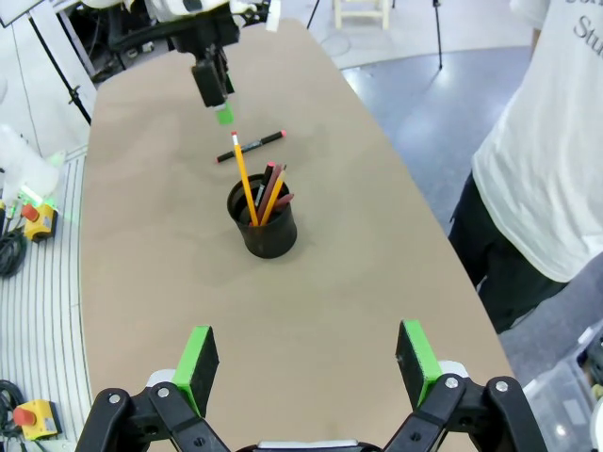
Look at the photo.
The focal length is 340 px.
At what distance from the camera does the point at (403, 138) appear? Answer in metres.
1.84 m
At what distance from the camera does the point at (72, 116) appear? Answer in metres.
1.57 m
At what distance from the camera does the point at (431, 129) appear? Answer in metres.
1.87 m
